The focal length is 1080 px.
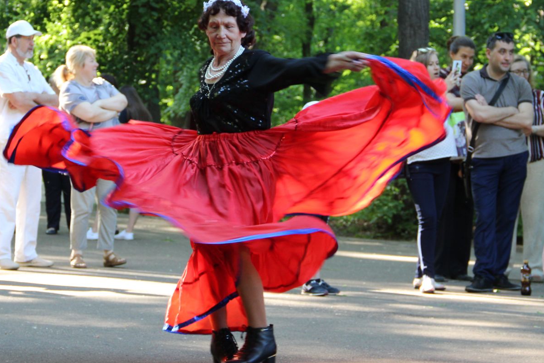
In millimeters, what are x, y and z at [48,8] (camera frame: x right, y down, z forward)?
(-3710, -2879, 17895)

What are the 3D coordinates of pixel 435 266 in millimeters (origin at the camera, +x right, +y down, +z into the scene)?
(1678, 875, 11176)

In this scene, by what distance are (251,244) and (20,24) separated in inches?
220

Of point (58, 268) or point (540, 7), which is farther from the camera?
point (540, 7)

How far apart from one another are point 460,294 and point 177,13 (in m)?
9.30

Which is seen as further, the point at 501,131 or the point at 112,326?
the point at 501,131

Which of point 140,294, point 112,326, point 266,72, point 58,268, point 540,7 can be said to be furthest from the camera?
point 540,7

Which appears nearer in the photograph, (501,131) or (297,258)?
(297,258)

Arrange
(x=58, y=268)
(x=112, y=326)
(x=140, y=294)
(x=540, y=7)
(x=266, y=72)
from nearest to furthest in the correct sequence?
(x=266, y=72) → (x=112, y=326) → (x=140, y=294) → (x=58, y=268) → (x=540, y=7)

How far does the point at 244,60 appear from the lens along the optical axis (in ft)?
20.0

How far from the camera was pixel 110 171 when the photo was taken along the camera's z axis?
5.91 metres

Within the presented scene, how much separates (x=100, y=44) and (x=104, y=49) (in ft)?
0.39

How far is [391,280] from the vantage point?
430 inches

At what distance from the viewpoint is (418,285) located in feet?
33.4

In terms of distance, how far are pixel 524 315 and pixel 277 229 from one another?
393cm

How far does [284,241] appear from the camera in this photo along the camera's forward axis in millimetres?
5916

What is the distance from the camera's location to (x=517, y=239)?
49.1ft

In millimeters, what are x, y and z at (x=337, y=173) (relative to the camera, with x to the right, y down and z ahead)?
(372, -46, 6179)

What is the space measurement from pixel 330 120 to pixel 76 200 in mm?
5656

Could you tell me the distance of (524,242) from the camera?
10386 mm

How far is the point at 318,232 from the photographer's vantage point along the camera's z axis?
5.35m

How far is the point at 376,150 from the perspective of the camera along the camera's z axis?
6.25 metres

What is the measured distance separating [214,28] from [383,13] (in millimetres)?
16601
